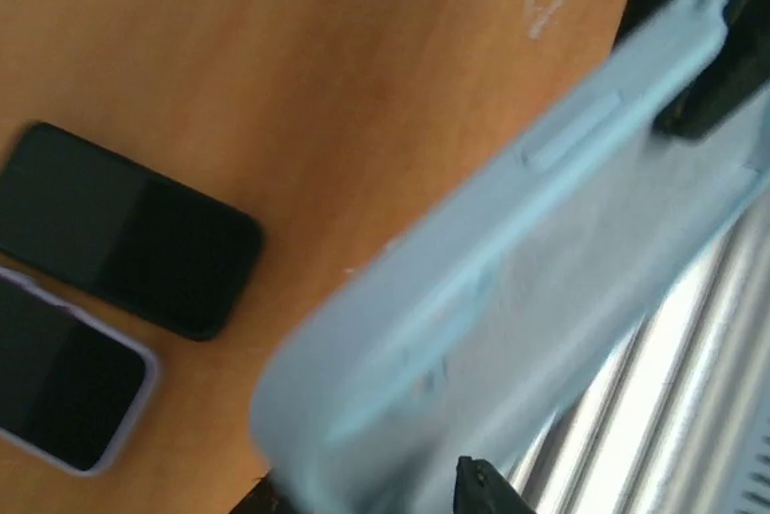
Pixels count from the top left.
Best lateral move for the gripper to line up with the lilac case seen at (24, 281): left.
In the image, the sideways direction away from the dark phone case seen at (3, 214) for the gripper is right.
